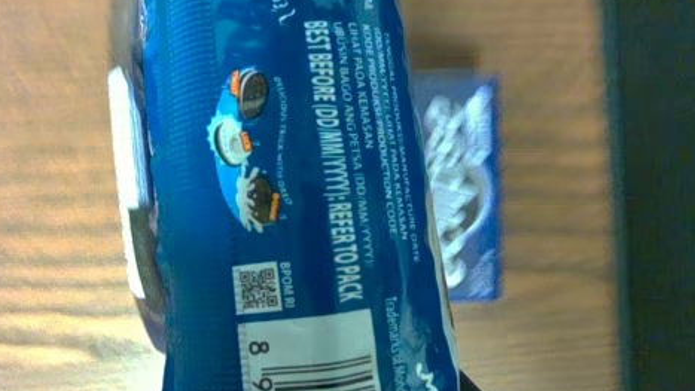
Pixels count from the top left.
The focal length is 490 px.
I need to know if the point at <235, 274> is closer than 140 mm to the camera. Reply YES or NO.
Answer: YES
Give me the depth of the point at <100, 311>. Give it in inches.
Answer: about 7.0 in
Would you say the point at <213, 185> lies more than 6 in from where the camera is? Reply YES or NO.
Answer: NO
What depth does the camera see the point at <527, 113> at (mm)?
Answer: about 191 mm
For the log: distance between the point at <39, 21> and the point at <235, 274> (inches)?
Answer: about 6.7 in
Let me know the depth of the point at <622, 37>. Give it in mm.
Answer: about 184 mm
